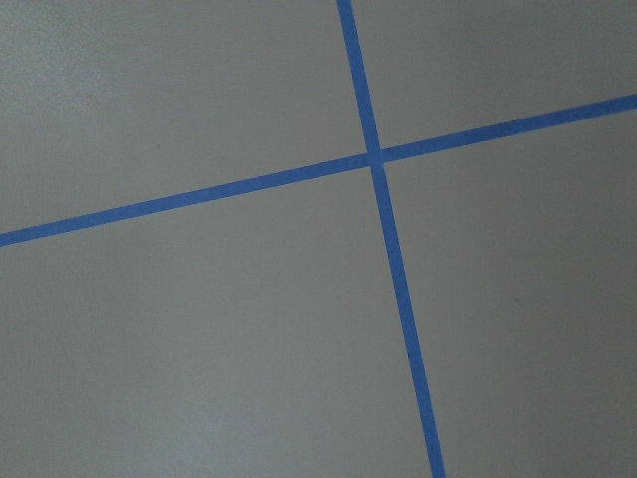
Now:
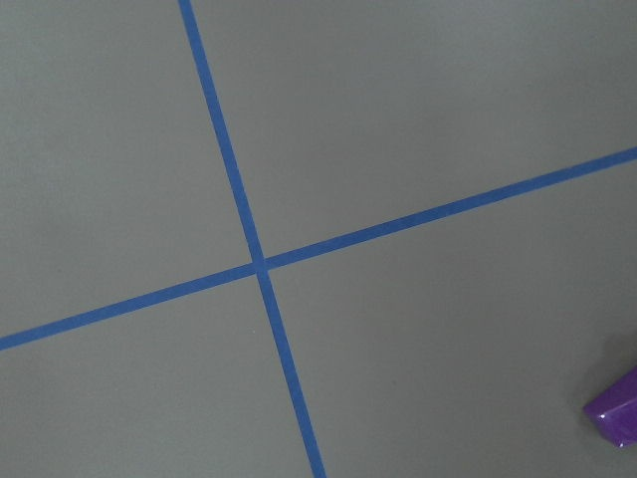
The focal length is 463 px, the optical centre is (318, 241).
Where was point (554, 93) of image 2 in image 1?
out of view
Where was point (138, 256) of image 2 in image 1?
[243, 136]
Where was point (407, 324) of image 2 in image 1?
[537, 236]
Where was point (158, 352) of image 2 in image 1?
[259, 241]
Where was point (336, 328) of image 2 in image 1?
[455, 233]
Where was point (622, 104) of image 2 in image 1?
out of view
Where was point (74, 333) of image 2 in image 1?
[172, 213]
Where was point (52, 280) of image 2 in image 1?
[152, 155]
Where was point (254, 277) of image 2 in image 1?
[368, 169]
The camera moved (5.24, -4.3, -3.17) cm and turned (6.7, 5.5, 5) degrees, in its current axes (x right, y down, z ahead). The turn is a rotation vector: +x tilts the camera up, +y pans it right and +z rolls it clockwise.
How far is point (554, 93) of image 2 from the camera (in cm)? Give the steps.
Same point in image 1: out of view, so can't triangulate
Depth ≈ 38.3 cm
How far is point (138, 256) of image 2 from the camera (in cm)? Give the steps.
Same point in image 1: (243, 136)
Lens distortion: small
Without the rotation = (243, 136) rotated by (-6.7, -5.5, -5) degrees = (192, 199)
Shift in y = 199 - 256 = -57 px
Pixels from centre = 199 - 241 = -42 px
Depth = (focal length × move down - pixels from centre × move ahead) / shift = (463 × (-4.3) - (-42) × (-3.17)) / (-57) = (-1990.9 - 133.14) / (-57) = -2124.04 / (-57) = 37.3 cm
